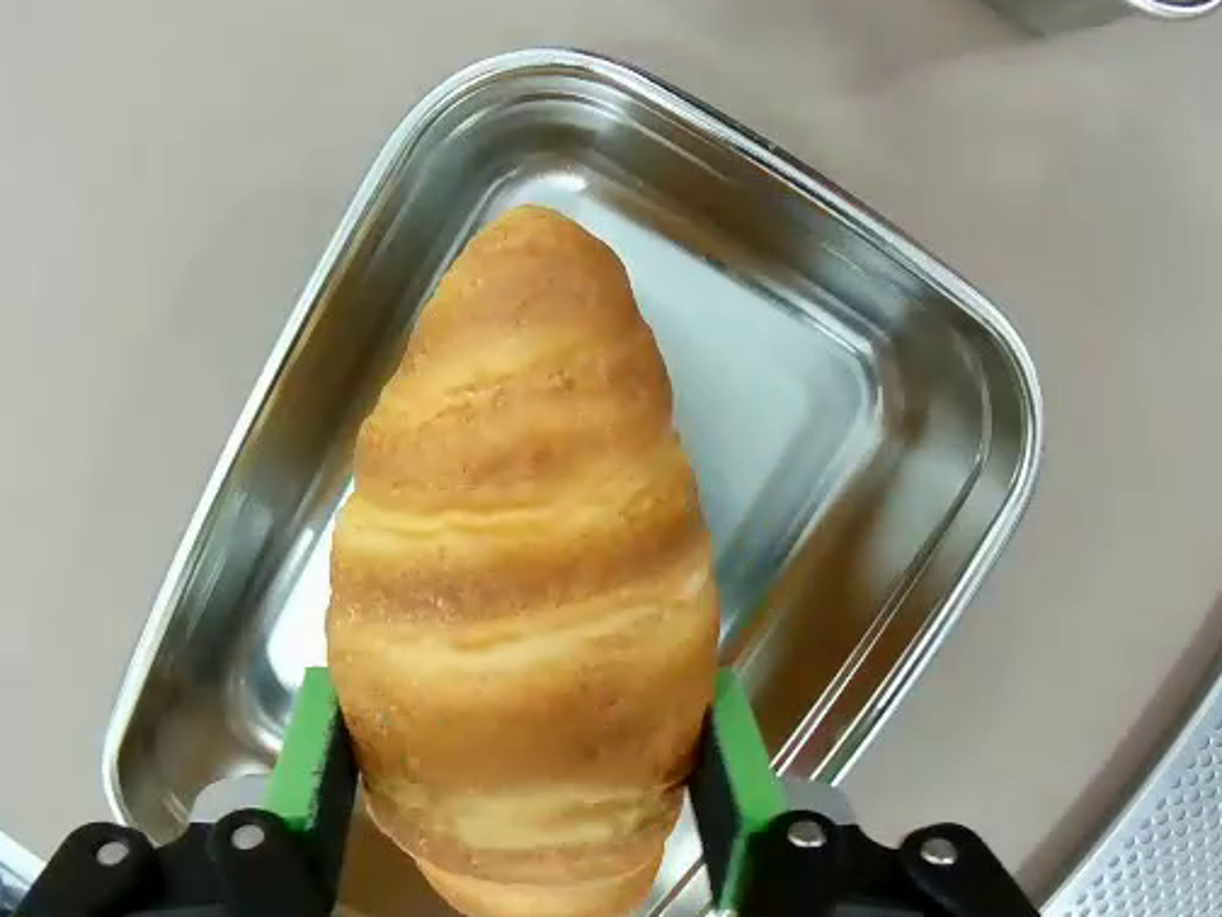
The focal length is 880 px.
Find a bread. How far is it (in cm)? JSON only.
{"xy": [522, 627], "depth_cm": 11.1}
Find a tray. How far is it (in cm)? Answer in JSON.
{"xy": [857, 396], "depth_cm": 18.8}
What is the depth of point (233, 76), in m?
0.18
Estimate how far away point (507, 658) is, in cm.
11.1
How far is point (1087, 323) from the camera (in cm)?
18.5
